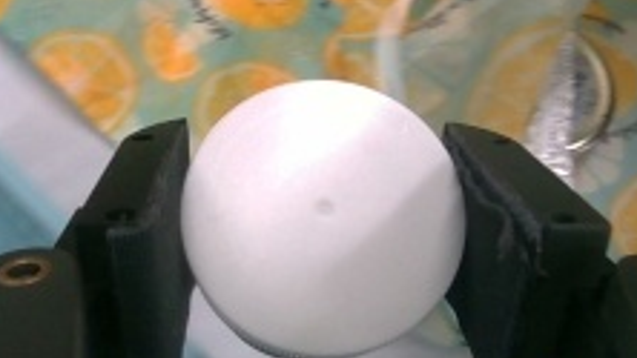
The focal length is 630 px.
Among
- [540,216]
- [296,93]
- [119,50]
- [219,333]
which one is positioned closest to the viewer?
[540,216]

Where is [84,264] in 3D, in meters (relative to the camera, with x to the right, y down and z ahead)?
(-0.028, 0.010, 0.071)

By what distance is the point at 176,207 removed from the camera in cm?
8.3

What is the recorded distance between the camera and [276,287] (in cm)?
7.5

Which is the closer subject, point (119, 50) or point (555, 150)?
point (555, 150)

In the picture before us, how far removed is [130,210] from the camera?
7.1 cm

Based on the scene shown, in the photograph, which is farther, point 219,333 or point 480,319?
point 219,333

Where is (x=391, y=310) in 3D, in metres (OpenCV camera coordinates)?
(0.009, 0.017, 0.078)

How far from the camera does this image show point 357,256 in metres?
0.076

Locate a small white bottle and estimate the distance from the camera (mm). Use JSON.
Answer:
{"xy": [322, 233], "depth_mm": 76}

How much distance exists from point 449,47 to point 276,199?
13.5 centimetres

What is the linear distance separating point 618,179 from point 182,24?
20.0 cm

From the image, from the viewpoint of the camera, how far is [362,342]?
77 mm

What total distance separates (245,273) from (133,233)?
1.6 cm

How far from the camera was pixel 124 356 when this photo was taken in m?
0.071

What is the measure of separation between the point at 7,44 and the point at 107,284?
0.774 ft

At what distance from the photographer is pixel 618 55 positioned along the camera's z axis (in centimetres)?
30.1

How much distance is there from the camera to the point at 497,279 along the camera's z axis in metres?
0.075
